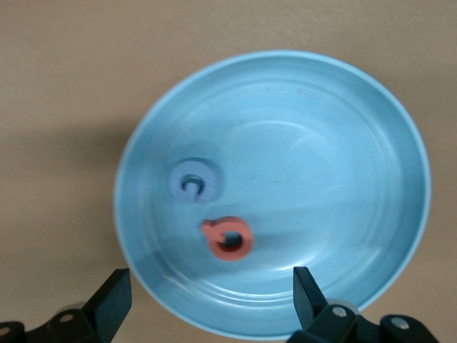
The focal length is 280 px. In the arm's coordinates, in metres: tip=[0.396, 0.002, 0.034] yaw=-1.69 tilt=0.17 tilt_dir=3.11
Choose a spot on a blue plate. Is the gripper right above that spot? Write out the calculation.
Blue plate: at (316, 155)
Going straight down, the gripper lands at: (213, 244)
Offset right in the image ≈ 0.070 m
Offset up in the image ≈ 0.062 m
Image right, in the arm's axes = (cos(yaw), sin(yaw)) = (cos(-1.69), sin(-1.69)) = (-0.119, -0.993)
Image up, in the arm's axes = (-sin(yaw), cos(yaw)) = (0.993, -0.119)
Move = offset right × image right + offset up × image up = 0.070 × (-0.119, -0.993) + 0.062 × (0.993, -0.119) = (0.053, -0.077) m
Goal = tip + move = (0.396, 0.002) + (0.053, -0.077) = (0.449, -0.075) m
Length of the move = √(0.053² + (-0.077)²) = 0.093 m
Lined up (within 0.02 m)? 0.093 ≥ 0.02, so no
